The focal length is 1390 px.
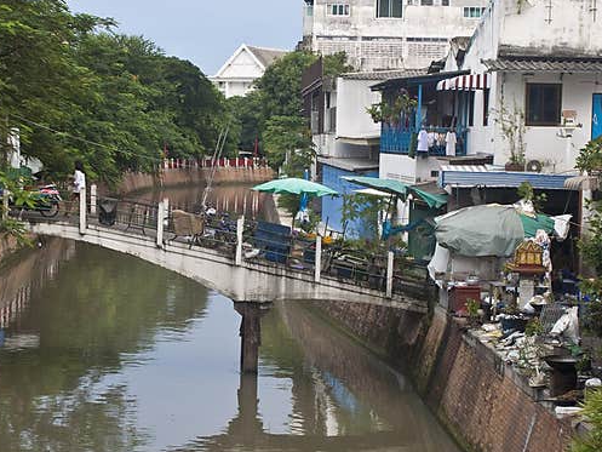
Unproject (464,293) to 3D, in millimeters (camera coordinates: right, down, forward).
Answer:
(2795, 1163, 23828)

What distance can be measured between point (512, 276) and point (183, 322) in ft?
42.1

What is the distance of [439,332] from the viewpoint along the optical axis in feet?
82.1

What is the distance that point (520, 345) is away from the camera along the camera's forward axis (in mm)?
19845

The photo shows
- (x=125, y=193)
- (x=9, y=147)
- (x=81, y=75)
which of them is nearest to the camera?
(x=9, y=147)

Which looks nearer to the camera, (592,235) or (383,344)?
(592,235)

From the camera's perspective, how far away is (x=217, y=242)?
26.7 m

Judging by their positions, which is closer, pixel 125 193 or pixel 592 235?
pixel 592 235

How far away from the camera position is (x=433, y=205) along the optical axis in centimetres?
2842

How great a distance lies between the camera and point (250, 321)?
26.7 meters

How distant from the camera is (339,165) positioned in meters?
45.5

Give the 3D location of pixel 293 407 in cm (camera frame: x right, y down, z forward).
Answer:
(-13, 331, 2516)

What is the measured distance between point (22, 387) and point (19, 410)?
1.99 metres

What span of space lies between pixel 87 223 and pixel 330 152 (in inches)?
937

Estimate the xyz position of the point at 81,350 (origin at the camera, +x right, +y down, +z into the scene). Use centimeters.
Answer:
(-473, 269, 2972)

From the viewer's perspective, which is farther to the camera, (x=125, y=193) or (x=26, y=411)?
(x=125, y=193)

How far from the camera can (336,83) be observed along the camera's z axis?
48.9m

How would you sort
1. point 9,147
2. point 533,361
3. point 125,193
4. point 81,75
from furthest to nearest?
point 125,193, point 81,75, point 9,147, point 533,361

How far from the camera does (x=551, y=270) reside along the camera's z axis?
83.4 feet

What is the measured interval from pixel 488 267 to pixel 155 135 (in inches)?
1631

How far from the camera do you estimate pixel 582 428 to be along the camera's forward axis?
1507cm

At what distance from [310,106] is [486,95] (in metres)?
30.5

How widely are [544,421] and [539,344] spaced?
264cm
